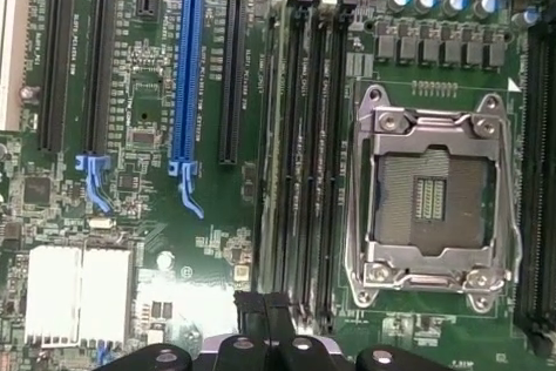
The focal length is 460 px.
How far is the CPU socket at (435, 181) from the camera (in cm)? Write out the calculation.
True span: about 8.3 cm
Endpoints: (430, 290), (439, 111)
Apparent span = sqrt((439 - 430)^2 + (290 - 111)^2) = 179 px
Distance from the camera = focal length * true span / apparent span = 460 * 8.3 / 179 = 21.3 cm
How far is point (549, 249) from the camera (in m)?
0.214
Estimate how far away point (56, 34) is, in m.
0.208
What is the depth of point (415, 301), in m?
0.214
